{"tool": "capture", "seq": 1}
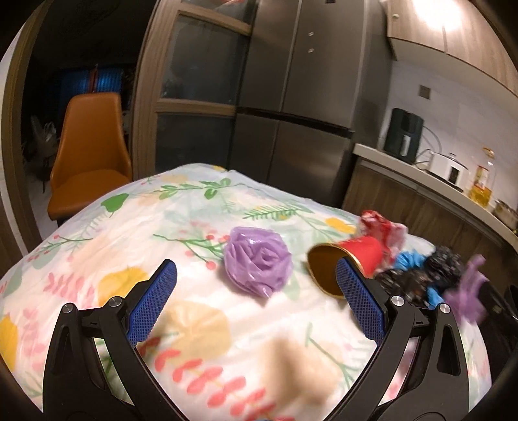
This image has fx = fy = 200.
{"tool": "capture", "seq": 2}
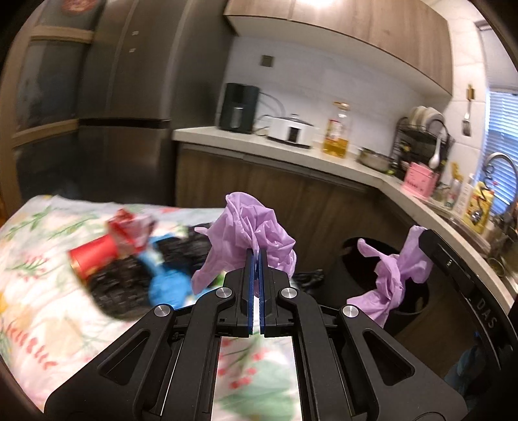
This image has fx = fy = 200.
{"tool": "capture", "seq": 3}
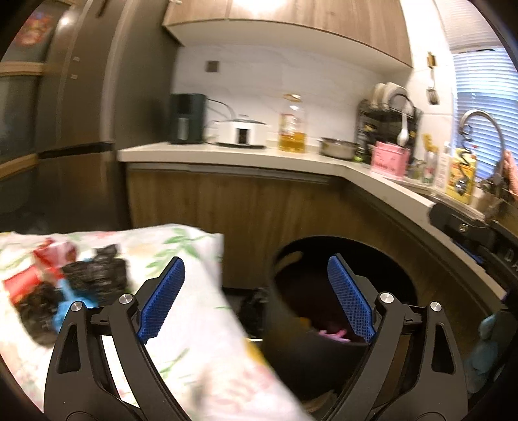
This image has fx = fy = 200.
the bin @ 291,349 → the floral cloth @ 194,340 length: 12 centimetres
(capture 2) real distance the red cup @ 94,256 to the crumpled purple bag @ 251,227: 25 centimetres
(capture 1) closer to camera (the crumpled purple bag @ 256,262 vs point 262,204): the crumpled purple bag @ 256,262
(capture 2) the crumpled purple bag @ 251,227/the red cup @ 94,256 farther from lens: the red cup
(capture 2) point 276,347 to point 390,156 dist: 150 centimetres
